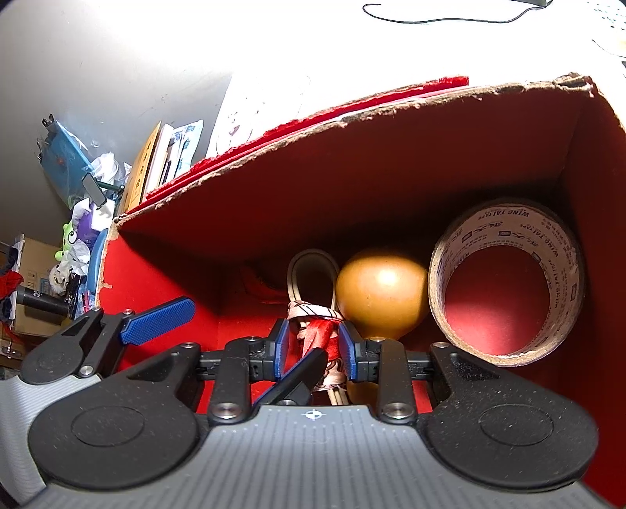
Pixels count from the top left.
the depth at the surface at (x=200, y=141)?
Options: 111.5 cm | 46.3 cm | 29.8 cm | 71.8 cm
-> 46.3 cm
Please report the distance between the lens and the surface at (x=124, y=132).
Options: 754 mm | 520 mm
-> 520 mm
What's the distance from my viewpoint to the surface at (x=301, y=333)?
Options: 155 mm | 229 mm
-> 155 mm
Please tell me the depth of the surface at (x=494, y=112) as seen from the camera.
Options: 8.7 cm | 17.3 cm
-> 8.7 cm
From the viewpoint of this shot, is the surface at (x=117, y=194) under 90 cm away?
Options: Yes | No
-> Yes
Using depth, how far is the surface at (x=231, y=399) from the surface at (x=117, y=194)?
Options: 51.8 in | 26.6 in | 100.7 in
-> 26.6 in
